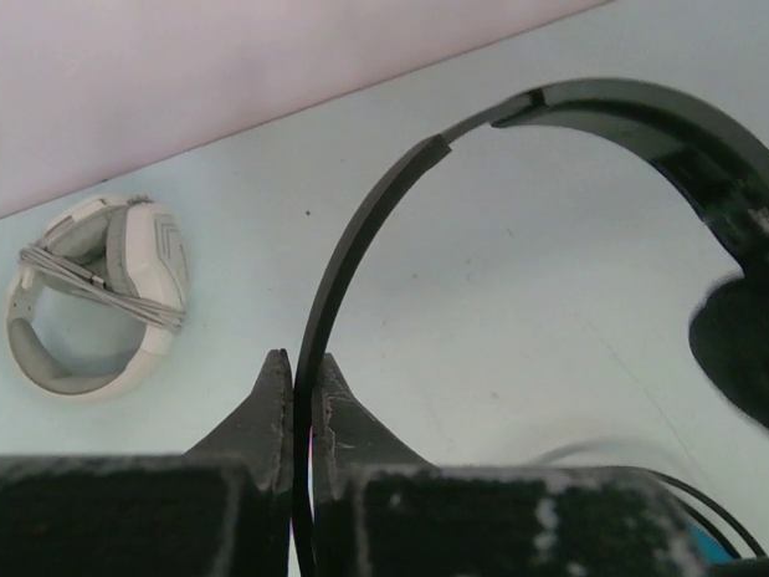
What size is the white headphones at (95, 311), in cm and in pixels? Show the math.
Real span ~ 19.4 cm
Edge pixels: (87, 400), (106, 195)
Span in pixels = sqrt((106 - 87)**2 + (400 - 195)**2) = 206 px
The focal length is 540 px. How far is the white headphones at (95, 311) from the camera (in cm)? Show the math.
Depth = focal length * real span / span in pixels = 540 * 19.4 / 206 = 50.9 cm
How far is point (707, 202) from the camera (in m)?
0.132
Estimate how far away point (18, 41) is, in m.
0.468
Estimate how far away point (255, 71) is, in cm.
57.0
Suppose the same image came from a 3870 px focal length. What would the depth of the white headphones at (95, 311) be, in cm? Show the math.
Depth = focal length * real span / span in pixels = 3870 * 19.4 / 206 = 364.5 cm
